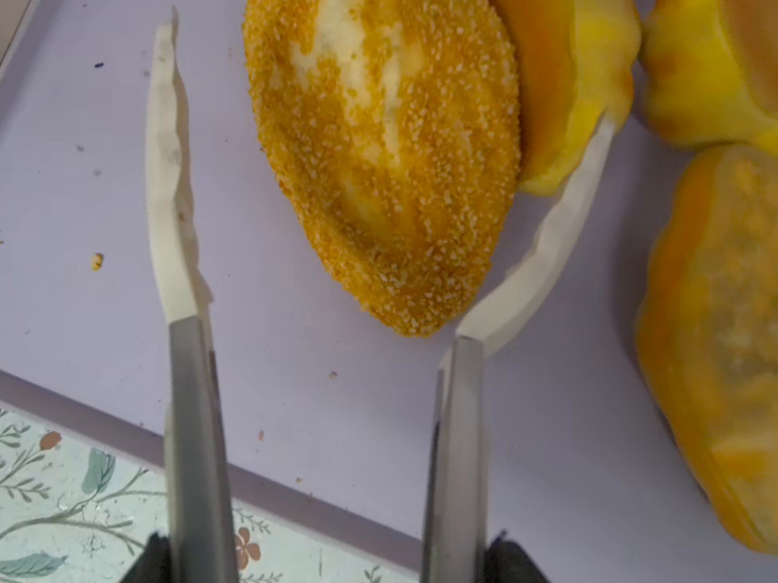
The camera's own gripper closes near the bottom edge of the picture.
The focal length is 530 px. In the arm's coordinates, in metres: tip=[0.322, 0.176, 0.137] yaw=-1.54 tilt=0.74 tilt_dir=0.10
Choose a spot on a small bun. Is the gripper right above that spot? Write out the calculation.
Small bun: at (569, 54)
Spot straight below the gripper: (352, 493)
Error right in the picture ≈ 0.077 m
Error up in the picture ≈ 0.136 m
Picture right, in the arm's axes = (cos(yaw), sin(yaw)) = (cos(-1.54), sin(-1.54)) = (0.031, -1.000)
Picture up, in the arm's axes = (-sin(yaw), cos(yaw)) = (1.000, 0.031)
Move = error right × picture right + error up × picture up = 0.077 × (0.031, -1.000) + 0.136 × (1.000, 0.031) = (0.138, -0.073) m
Goal = tip + move = (0.322, 0.176) + (0.138, -0.073) = (0.460, 0.103) m
Length of the move = √(0.138² + (-0.073)²) = 0.156 m
Lined up (within 0.02 m)? 0.156 ≥ 0.02, so no
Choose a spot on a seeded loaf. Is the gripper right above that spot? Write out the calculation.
Seeded loaf: at (379, 137)
Spot straight below the gripper: (352, 493)
Error right in the picture ≈ 0.013 m
Error up in the picture ≈ 0.108 m
Picture right, in the arm's axes = (cos(yaw), sin(yaw)) = (cos(-1.54), sin(-1.54)) = (0.031, -1.000)
Picture up, in the arm's axes = (-sin(yaw), cos(yaw)) = (1.000, 0.031)
Move = error right × picture right + error up × picture up = 0.013 × (0.031, -1.000) + 0.108 × (1.000, 0.031) = (0.108, -0.010) m
Goal = tip + move = (0.322, 0.176) + (0.108, -0.010) = (0.430, 0.166) m
Length of the move = √(0.108² + (-0.010)²) = 0.108 m
Lined up (within 0.02 m)? 0.108 ≥ 0.02, so no
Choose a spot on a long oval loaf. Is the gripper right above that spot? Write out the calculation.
Long oval loaf: at (743, 350)
Spot straight below the gripper: (352, 493)
Error right in the picture ≈ 0.132 m
Error up in the picture ≈ 0.045 m
Picture right, in the arm's axes = (cos(yaw), sin(yaw)) = (cos(-1.54), sin(-1.54)) = (0.031, -1.000)
Picture up, in the arm's axes = (-sin(yaw), cos(yaw)) = (1.000, 0.031)
Move = error right × picture right + error up × picture up = 0.132 × (0.031, -1.000) + 0.045 × (1.000, 0.031) = (0.049, -0.131) m
Goal = tip + move = (0.322, 0.176) + (0.049, -0.131) = (0.371, 0.045) m
Length of the move = √(0.049² + (-0.131)²) = 0.140 m
Lined up (within 0.02 m)? 0.140 ≥ 0.02, so no
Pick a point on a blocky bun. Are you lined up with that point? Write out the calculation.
Blocky bun: at (743, 46)
Spot straight below the gripper: (352, 493)
Error right in the picture ≈ 0.138 m
Error up in the picture ≈ 0.140 m
Picture right, in the arm's axes = (cos(yaw), sin(yaw)) = (cos(-1.54), sin(-1.54)) = (0.031, -1.000)
Picture up, in the arm's axes = (-sin(yaw), cos(yaw)) = (1.000, 0.031)
Move = error right × picture right + error up × picture up = 0.138 × (0.031, -1.000) + 0.140 × (1.000, 0.031) = (0.144, -0.134) m
Goal = tip + move = (0.322, 0.176) + (0.144, -0.134) = (0.466, 0.042) m
Length of the move = √(0.144² + (-0.134)²) = 0.197 m
Lined up (within 0.02 m)? 0.197 ≥ 0.02, so no
